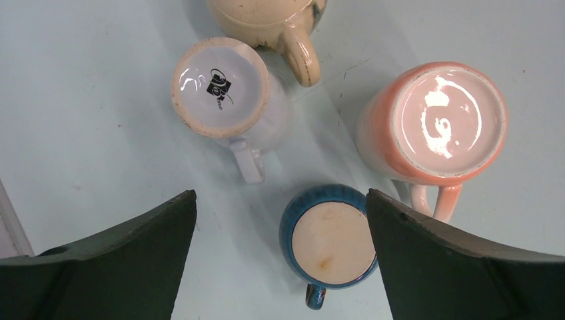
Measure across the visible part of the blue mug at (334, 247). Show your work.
Real span ≈ 7.8 cm
Opposite edges: (307, 190), (352, 285)
Apparent span = √((352 − 307)² + (285 − 190)²) = 105 px
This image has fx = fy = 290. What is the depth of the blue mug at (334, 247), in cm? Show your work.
Distance = focal length × real span ÷ apparent span = 290 × 7.8 ÷ 105 = 21.5 cm
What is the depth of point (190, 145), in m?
0.284
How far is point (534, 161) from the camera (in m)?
0.261
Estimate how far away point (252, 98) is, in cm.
18.5
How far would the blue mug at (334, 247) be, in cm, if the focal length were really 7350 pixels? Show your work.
Distance = focal length × real span ÷ apparent span = 7350 × 7.8 ÷ 105 = 546.0 cm
